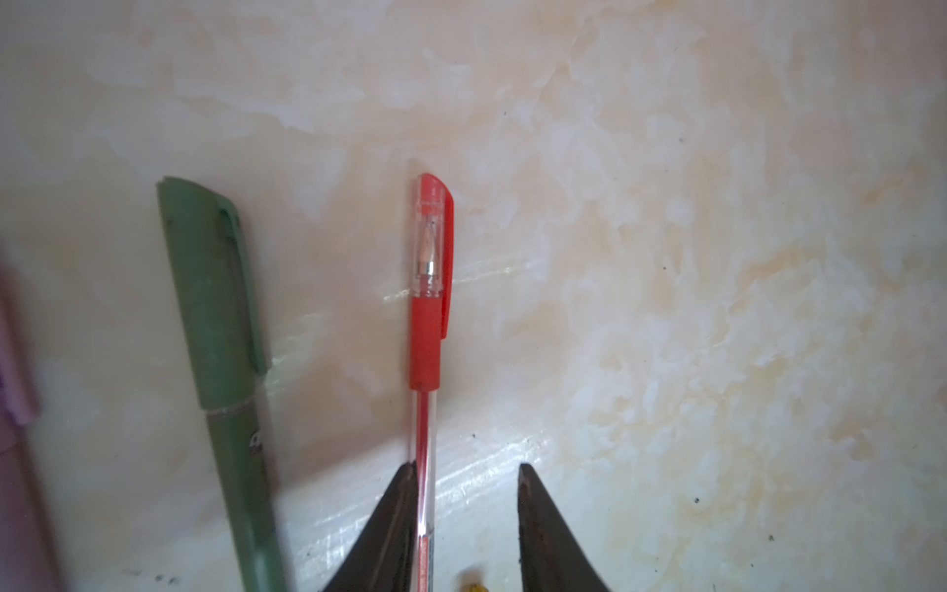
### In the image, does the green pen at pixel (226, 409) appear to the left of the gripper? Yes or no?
Yes

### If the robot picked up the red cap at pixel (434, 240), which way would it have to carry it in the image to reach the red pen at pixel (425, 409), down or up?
Down

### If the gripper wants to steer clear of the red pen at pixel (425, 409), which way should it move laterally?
Right

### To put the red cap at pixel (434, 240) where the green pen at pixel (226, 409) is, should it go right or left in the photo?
Left

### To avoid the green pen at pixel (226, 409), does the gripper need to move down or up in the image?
Down

